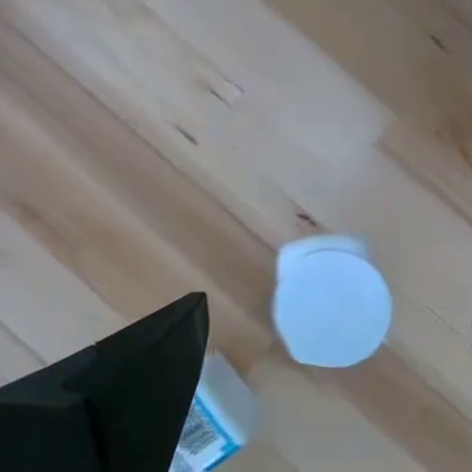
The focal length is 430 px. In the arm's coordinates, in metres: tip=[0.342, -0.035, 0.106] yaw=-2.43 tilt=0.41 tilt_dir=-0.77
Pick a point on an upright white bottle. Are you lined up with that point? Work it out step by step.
Upright white bottle: at (331, 300)
Spot straight below the gripper: (335, 298)
Gap right in the picture ≈ -0.001 m
Gap up in the picture ≈ -0.002 m
Picture right, in the arm's axes = (cos(yaw), sin(yaw)) = (cos(-2.43), sin(-2.43)) = (-0.757, -0.653)
Picture up, in the arm's axes = (-sin(yaw), cos(yaw)) = (0.653, -0.757)
Move = gap right × picture right + gap up × picture up = -0.001 × (-0.757, -0.653) + (-0.002) × (0.653, -0.757) = (-0.001, 0.002) m
Goal = tip + move = (0.342, -0.035) + (-0.001, 0.002) = (0.341, -0.033) m
Distance to move = √((-0.001)² + 0.002²) = 0.002 m
Lined up (within 0.02 m)? 0.002 < 0.02, so yes
